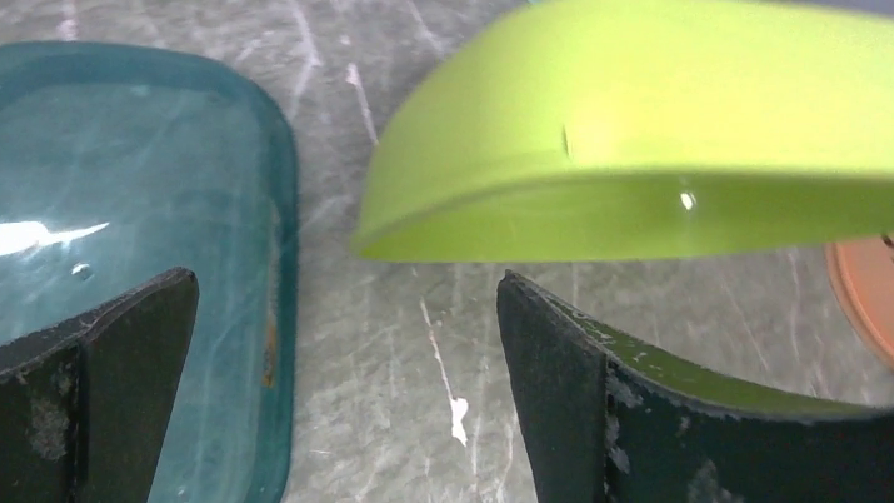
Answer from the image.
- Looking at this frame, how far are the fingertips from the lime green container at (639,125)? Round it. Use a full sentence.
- Distance from the claw tips to the lime green container at (639,125) is estimated at 10 centimetres.
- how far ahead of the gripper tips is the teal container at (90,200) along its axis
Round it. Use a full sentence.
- For the fingertips to be even with the teal container at (90,200), the arm must advance 18 centimetres.
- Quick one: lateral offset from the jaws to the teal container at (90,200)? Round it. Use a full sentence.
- The TCP must translate sideways to align with the teal container at (90,200), by 20 centimetres left.
